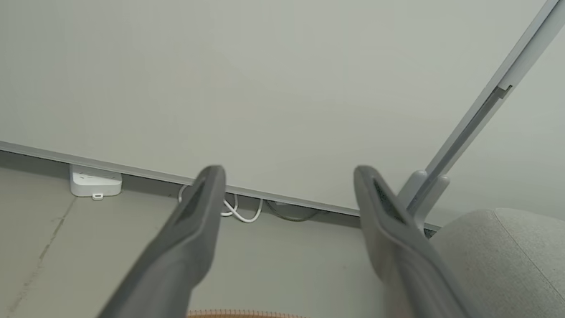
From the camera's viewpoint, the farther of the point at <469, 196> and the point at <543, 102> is the point at <469, 196>.
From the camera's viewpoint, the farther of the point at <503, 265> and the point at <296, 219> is the point at <296, 219>.
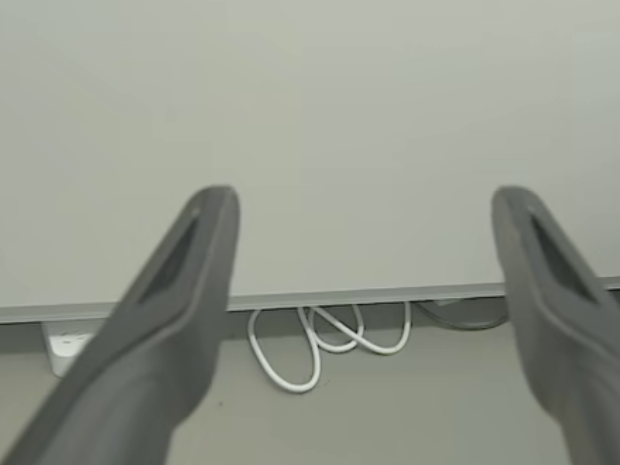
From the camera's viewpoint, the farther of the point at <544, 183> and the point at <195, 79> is the point at <544, 183>.
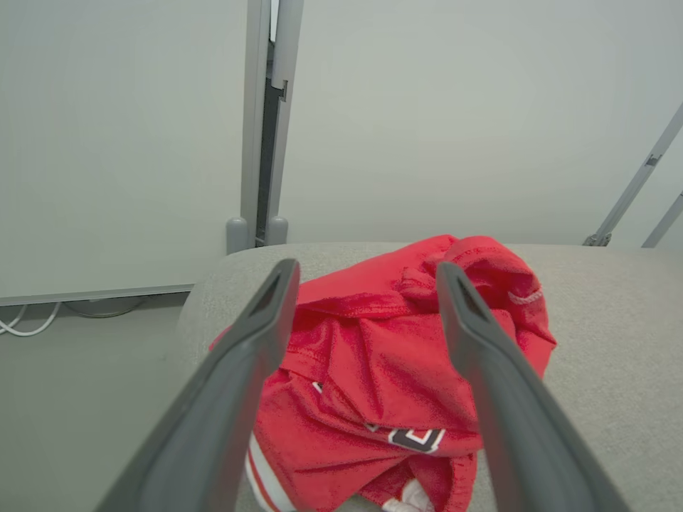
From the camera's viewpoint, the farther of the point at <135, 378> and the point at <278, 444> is the point at <135, 378>.
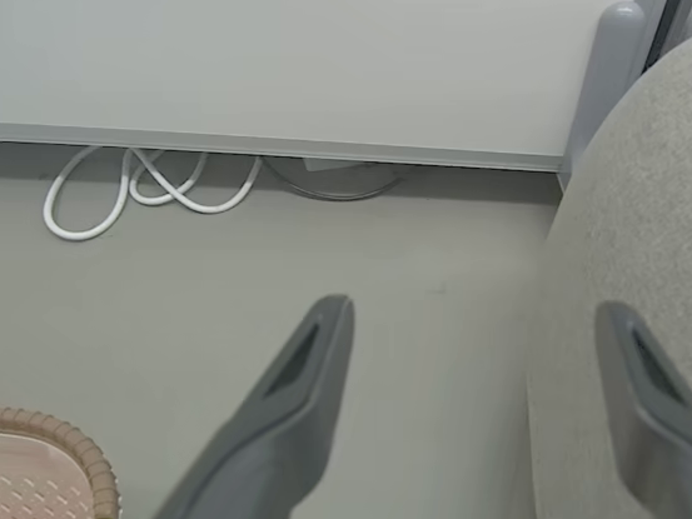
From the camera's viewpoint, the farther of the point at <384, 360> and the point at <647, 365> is the point at <384, 360>.
